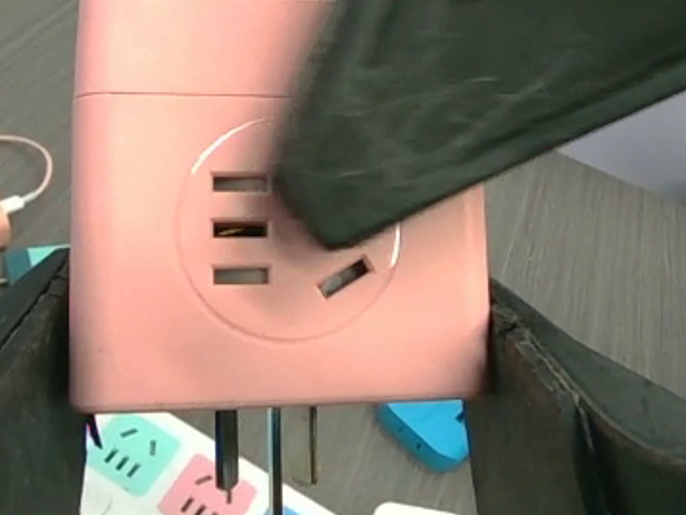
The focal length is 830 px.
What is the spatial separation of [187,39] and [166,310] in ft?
0.124

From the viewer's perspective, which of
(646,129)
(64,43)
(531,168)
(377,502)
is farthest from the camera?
(646,129)

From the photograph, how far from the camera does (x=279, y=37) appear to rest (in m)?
0.116

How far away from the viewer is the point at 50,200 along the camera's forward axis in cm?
51.6

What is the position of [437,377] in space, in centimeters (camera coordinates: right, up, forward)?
(1.3, -1.7, 12.1)

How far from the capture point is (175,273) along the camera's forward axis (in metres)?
0.113

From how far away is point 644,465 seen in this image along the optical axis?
2.91 inches

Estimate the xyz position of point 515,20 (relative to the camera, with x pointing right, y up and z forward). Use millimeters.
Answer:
(22, 30, 104)

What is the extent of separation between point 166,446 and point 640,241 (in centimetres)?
41.8

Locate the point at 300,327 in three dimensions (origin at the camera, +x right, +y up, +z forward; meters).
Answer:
(-0.006, -0.010, 0.116)

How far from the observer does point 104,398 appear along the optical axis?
4.41 inches

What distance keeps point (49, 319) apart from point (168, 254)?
0.060ft

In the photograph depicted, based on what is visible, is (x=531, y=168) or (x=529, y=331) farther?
(x=531, y=168)

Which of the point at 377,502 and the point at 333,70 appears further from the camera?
the point at 377,502

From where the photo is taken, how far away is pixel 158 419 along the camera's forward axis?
399 mm

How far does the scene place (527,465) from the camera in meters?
0.110

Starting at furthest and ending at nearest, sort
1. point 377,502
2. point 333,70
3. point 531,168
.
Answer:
point 531,168, point 377,502, point 333,70

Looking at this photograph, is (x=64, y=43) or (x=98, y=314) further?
(x=64, y=43)

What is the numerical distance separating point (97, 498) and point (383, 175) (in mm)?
309

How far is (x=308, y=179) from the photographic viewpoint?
100 millimetres

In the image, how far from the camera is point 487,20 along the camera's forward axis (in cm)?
10.3

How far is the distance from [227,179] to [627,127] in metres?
0.695
